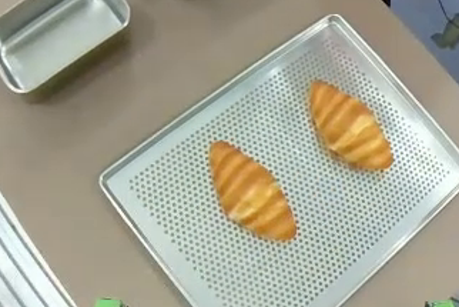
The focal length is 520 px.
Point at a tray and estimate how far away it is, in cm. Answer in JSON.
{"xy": [250, 282], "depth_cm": 61.1}
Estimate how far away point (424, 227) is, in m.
0.66
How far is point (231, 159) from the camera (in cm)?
61.3
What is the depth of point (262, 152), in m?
0.66
